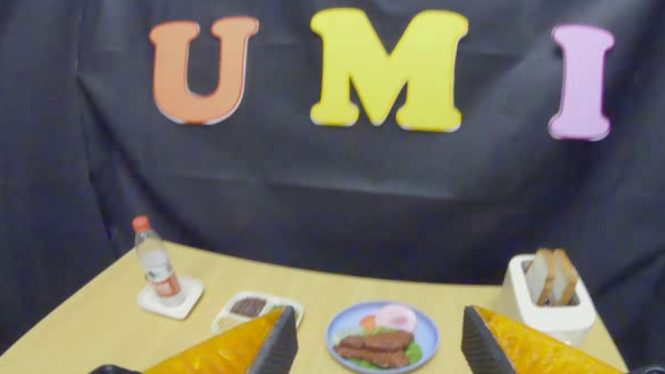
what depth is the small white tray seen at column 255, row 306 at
26.9 inches
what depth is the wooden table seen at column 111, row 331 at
22.1 inches
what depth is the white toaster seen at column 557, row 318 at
16.8 inches
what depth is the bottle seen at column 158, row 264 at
24.4 inches
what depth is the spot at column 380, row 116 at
31.4 inches
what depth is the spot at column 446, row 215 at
33.0 inches
